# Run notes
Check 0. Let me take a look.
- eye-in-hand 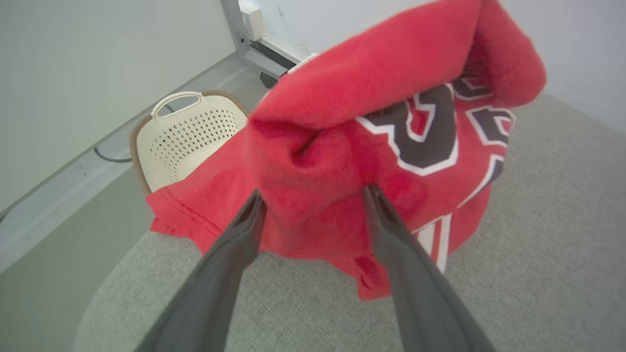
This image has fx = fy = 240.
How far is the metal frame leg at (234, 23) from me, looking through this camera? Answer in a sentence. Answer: The image puts the metal frame leg at (234, 23) at a depth of 681 millimeters.
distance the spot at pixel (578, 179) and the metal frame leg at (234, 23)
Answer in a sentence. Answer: The distance of the spot at pixel (578, 179) from the metal frame leg at (234, 23) is about 822 millimeters.
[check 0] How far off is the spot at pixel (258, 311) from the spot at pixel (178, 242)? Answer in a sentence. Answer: The Euclidean distance from the spot at pixel (178, 242) to the spot at pixel (258, 311) measures 83 millimeters.
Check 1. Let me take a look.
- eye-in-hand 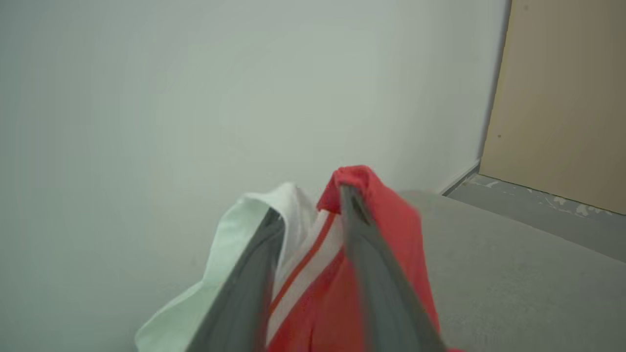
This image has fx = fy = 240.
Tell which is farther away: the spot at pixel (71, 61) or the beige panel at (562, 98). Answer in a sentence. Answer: Of the two, the spot at pixel (71, 61) and the beige panel at (562, 98), the farther is the beige panel at (562, 98).
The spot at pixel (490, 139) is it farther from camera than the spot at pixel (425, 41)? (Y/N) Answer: Y.
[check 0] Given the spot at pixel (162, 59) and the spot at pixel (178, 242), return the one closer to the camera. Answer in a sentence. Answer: Of the spot at pixel (178, 242) and the spot at pixel (162, 59), the one nearer the lens is the spot at pixel (178, 242).
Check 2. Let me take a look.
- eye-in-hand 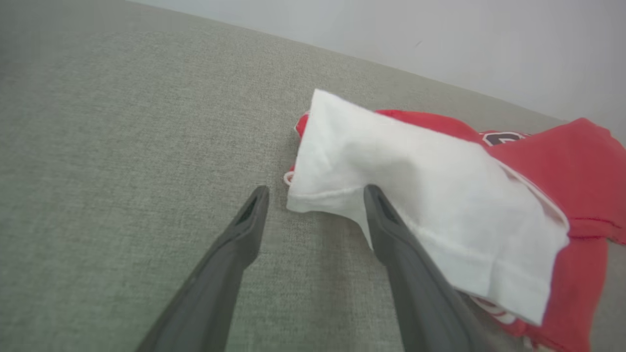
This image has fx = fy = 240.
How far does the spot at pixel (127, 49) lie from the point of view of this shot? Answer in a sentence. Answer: The spot at pixel (127, 49) lies at roughly 185 millimeters from the camera.
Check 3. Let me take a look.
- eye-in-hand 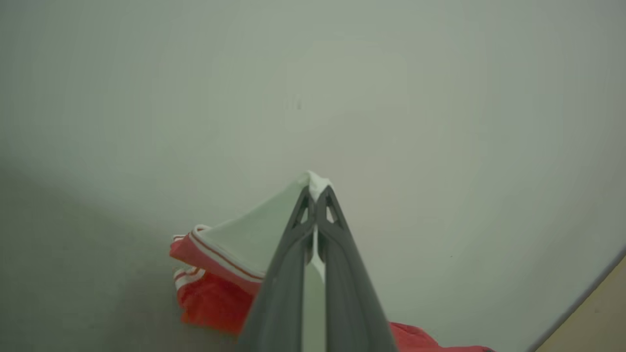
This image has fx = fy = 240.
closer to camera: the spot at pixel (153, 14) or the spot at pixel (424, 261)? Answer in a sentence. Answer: Of the two, the spot at pixel (153, 14) and the spot at pixel (424, 261), the one nearest the camera is the spot at pixel (153, 14).
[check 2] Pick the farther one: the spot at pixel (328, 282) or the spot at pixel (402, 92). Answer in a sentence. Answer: Measured from the camera, the farther of the spot at pixel (328, 282) and the spot at pixel (402, 92) is the spot at pixel (402, 92).
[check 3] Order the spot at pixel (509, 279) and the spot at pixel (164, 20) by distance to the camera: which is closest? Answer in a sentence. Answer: Of the spot at pixel (509, 279) and the spot at pixel (164, 20), the one in front from the camera's view is the spot at pixel (164, 20).
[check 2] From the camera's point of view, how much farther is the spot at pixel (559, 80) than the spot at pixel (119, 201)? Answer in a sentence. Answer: The depth offset of the spot at pixel (559, 80) relative to the spot at pixel (119, 201) is 392 millimeters.
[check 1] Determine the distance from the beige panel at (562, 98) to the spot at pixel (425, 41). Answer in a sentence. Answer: The real-world distance between the beige panel at (562, 98) and the spot at pixel (425, 41) is approximately 653 millimeters.
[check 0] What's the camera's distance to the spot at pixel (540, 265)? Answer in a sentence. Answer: As far as I can tell, the spot at pixel (540, 265) is 154 millimeters from the camera.
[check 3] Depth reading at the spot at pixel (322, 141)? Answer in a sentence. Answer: The distance between the lens and the spot at pixel (322, 141) is 476 millimeters.
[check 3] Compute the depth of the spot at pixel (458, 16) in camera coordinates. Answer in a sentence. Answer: The distance from the camera to the spot at pixel (458, 16) comes out to 474 millimeters.
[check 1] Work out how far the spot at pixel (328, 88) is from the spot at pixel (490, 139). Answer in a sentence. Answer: Between the spot at pixel (328, 88) and the spot at pixel (490, 139), the distance is 986 millimeters.
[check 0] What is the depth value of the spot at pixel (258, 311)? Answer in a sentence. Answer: The z-distance from the camera to the spot at pixel (258, 311) is 150 millimeters.
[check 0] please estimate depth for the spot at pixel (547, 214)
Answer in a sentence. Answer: The estimated depth of the spot at pixel (547, 214) from the camera is 173 millimeters.
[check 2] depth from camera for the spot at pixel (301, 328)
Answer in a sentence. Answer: The spot at pixel (301, 328) lies at roughly 102 millimeters from the camera.
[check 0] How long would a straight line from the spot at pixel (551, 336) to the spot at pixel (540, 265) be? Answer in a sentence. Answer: The distance separating the spot at pixel (551, 336) and the spot at pixel (540, 265) is roughly 44 millimeters.
